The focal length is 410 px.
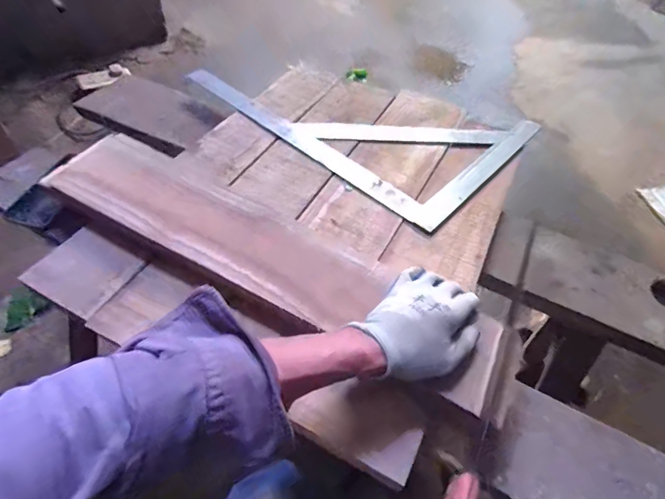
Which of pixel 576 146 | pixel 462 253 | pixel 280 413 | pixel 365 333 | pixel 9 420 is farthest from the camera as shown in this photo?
pixel 576 146

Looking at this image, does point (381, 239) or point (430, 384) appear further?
point (381, 239)

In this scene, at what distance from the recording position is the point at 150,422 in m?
0.259

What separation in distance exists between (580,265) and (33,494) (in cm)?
71.0

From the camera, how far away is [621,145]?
1.752 metres

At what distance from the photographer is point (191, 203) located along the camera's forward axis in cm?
56.4

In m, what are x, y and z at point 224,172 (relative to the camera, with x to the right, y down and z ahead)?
(-0.178, -0.127, 0.672)

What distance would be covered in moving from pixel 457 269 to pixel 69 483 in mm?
480

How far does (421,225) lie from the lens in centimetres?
61.5

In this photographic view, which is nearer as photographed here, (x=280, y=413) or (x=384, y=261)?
(x=280, y=413)

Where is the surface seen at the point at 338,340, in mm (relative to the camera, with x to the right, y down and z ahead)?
(6, 87, 390)

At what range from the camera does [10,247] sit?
1.058 meters

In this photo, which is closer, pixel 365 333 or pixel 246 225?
pixel 365 333

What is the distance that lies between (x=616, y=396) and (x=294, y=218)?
548 mm

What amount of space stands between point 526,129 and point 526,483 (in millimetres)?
622

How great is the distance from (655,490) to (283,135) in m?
0.704

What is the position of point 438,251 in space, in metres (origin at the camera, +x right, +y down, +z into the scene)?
(0.152, 0.003, 0.588)

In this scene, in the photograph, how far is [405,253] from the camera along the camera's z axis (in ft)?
1.899

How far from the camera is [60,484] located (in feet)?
0.730

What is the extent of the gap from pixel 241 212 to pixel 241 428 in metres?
0.325

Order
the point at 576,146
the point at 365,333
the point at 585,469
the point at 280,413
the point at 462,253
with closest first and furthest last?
the point at 280,413 < the point at 365,333 < the point at 585,469 < the point at 462,253 < the point at 576,146

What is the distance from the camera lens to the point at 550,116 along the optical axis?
6.075ft

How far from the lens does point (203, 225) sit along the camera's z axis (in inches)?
21.43
